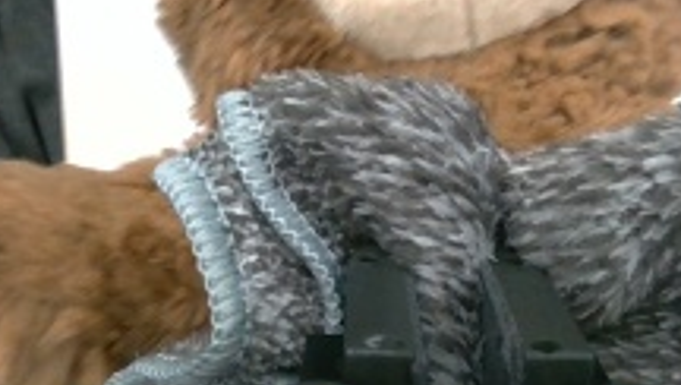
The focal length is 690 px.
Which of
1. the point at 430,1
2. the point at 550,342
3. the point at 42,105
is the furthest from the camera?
the point at 42,105

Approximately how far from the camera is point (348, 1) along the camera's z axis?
6.62 inches

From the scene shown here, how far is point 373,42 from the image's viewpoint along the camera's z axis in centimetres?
17.2

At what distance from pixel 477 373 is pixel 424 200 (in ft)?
0.09

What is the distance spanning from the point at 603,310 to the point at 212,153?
6.9 centimetres

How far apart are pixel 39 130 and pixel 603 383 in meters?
0.32

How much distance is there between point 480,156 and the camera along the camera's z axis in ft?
0.39

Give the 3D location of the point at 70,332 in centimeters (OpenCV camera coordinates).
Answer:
(-4.7, 2.4, 11.9)

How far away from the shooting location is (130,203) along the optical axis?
139mm

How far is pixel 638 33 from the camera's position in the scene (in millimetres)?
172

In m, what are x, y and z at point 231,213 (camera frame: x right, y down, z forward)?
(-0.017, 0.003, 0.110)

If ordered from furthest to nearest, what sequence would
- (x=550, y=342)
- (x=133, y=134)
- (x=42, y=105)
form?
(x=42, y=105), (x=133, y=134), (x=550, y=342)

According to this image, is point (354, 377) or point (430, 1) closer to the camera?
point (354, 377)

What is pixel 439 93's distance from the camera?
0.12 metres

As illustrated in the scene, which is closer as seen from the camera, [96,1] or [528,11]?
[528,11]

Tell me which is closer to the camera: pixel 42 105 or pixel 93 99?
pixel 93 99

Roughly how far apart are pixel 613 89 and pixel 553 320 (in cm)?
10.8

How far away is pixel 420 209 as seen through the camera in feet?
0.34

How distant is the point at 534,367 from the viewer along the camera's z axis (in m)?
0.07

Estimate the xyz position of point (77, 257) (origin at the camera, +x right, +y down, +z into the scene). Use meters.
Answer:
(-0.047, 0.012, 0.125)

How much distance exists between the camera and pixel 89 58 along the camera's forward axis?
0.23 m

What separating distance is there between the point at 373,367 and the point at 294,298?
31mm
